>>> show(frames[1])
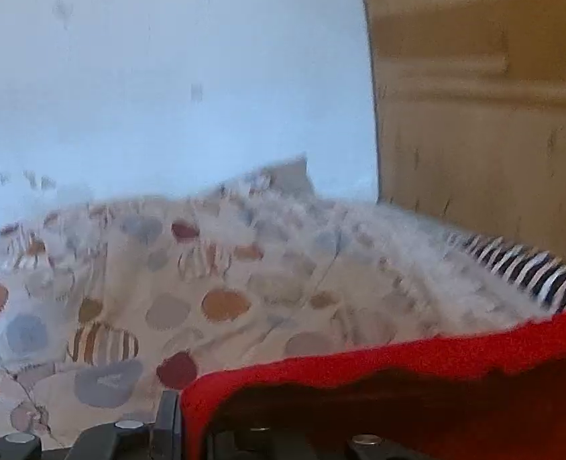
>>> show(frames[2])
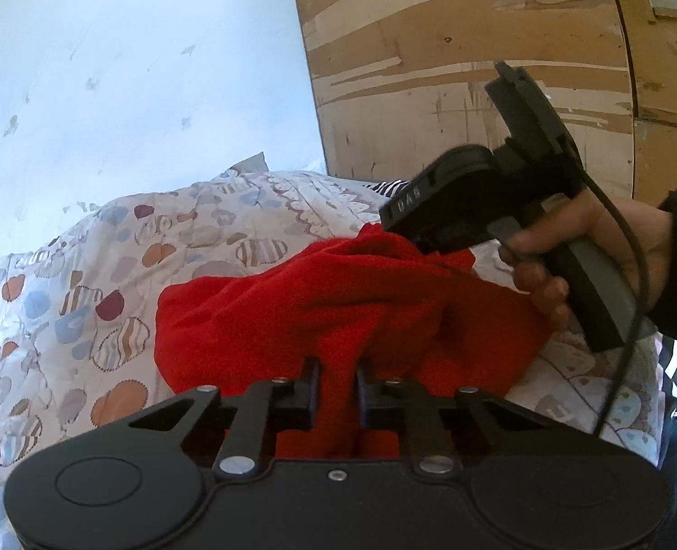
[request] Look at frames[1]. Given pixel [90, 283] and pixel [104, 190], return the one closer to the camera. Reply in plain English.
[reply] Pixel [90, 283] is nearer.
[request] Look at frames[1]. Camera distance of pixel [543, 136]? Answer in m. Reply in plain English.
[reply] 1.04 m.
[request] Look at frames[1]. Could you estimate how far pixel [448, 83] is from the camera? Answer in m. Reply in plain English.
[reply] The camera is 1.32 m from pixel [448, 83].
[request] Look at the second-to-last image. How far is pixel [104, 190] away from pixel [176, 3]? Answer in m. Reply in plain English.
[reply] ~0.62 m
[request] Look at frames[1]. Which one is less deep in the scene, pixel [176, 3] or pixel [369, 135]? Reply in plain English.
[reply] Pixel [176, 3].
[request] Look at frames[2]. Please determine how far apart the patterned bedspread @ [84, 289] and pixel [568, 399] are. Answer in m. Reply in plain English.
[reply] About 0.61 m, straight-line.
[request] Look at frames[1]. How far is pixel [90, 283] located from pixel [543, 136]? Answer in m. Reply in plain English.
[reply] Around 1.00 m, point to point.
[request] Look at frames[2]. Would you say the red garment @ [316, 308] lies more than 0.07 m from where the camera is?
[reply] yes
